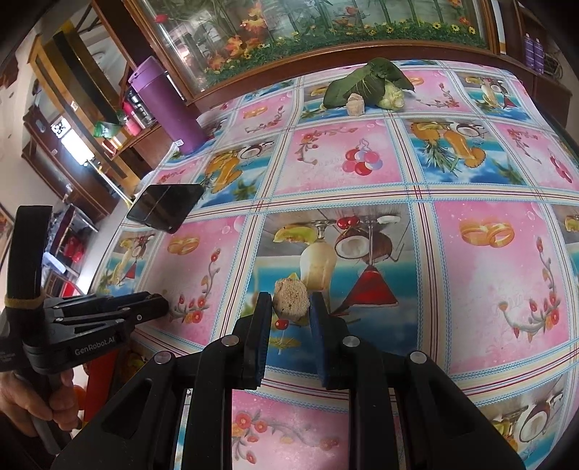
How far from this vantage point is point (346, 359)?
0.238ft

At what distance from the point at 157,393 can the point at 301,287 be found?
0.10 meters

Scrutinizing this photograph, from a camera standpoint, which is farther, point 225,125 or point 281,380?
point 225,125

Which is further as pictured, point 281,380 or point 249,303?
point 249,303

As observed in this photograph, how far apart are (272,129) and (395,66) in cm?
20.8

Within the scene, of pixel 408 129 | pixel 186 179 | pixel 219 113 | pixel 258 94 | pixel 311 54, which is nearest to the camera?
pixel 408 129

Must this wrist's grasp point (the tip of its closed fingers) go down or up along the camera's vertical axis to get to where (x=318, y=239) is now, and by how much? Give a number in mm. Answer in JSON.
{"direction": "up", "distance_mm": 38}

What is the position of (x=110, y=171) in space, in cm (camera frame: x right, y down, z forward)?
(-182.0, -71.6, 166.8)

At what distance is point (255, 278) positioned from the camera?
0.564 feet

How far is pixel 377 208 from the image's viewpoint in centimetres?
16.5

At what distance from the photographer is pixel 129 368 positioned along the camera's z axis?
16.2 centimetres

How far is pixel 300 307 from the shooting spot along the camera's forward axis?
0.12m

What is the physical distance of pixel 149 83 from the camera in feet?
0.85

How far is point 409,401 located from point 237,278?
0.504 feet

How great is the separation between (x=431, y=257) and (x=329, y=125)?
214mm

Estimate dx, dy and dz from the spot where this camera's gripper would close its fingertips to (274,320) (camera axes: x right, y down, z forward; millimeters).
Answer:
(-10, 18, 17)

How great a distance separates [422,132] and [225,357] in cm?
27.3

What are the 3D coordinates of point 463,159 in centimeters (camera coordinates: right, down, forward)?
(17.3, -8.0, 15.8)

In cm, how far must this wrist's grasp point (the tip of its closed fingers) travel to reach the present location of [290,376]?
4.9

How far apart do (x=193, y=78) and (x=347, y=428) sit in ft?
5.22

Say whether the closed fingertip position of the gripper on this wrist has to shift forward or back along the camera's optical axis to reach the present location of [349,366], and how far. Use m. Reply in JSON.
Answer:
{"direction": "back", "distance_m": 0.060}

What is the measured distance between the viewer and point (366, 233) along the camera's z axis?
0.16 meters

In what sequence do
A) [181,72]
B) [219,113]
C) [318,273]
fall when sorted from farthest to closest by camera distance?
[181,72], [219,113], [318,273]

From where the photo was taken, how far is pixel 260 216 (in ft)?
0.68

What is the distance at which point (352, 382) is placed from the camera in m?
0.06

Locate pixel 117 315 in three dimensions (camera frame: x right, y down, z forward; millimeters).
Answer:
(-127, 56, 124)
